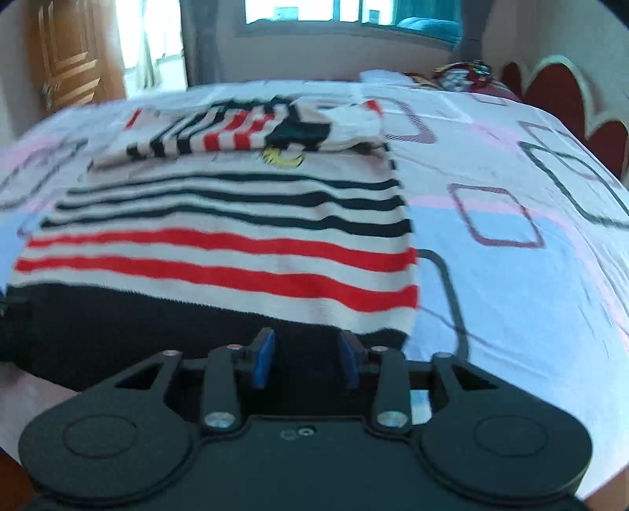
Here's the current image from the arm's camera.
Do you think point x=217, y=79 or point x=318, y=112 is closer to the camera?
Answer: Point x=318, y=112.
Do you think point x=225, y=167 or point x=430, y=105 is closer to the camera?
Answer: Point x=225, y=167.
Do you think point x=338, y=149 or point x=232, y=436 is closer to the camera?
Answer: Point x=232, y=436.
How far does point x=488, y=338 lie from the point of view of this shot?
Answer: About 0.167 meters.
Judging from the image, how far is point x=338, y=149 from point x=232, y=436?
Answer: About 0.343 meters.
